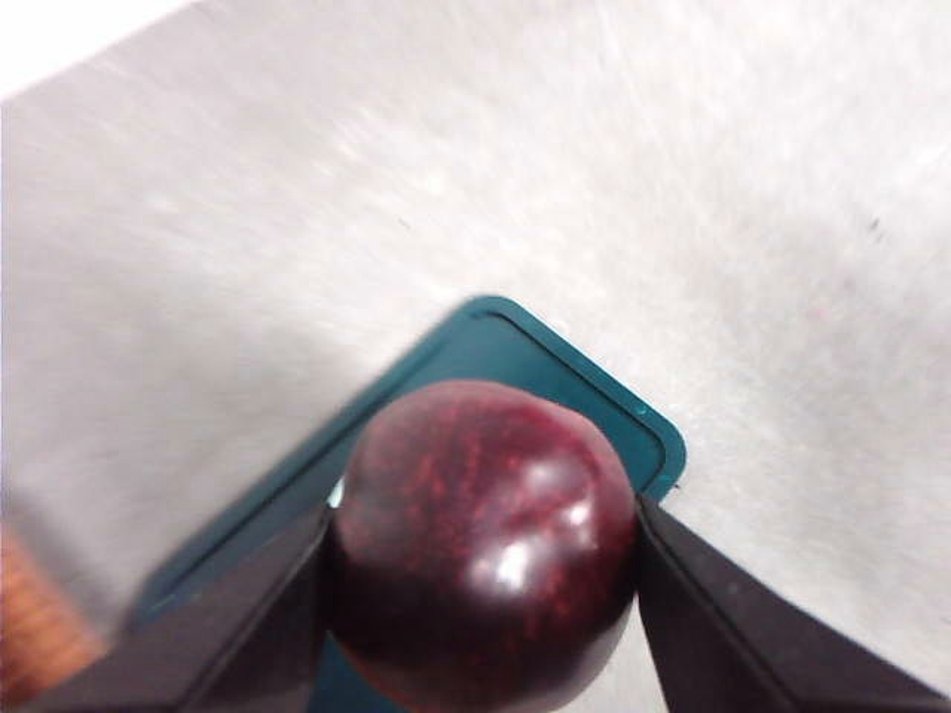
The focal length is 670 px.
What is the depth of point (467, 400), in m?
0.11
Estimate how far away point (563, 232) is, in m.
0.46
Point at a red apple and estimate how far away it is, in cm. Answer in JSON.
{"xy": [483, 531], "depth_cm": 9.6}
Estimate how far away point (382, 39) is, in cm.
54.6
